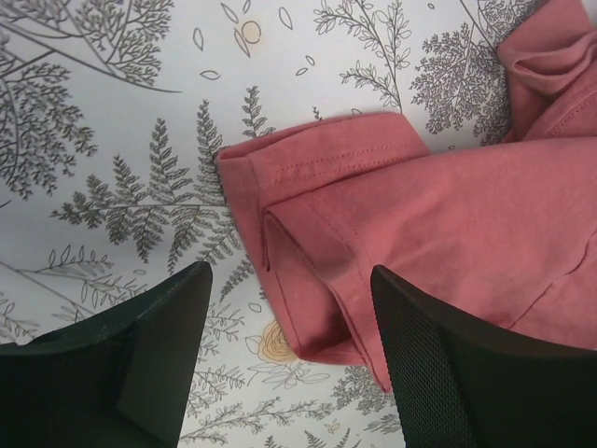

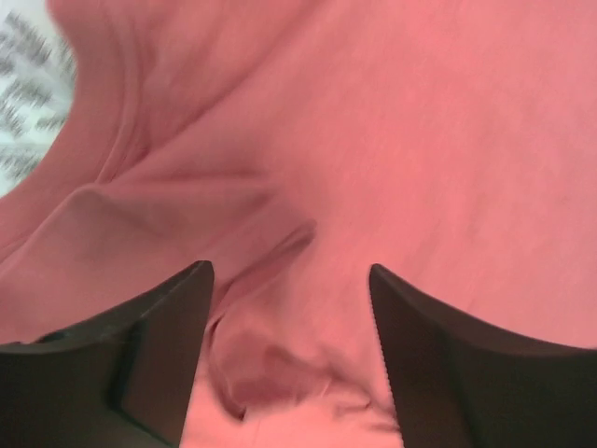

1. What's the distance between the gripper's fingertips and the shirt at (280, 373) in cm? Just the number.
10.3
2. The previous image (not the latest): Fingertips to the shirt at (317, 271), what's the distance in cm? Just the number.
1.4
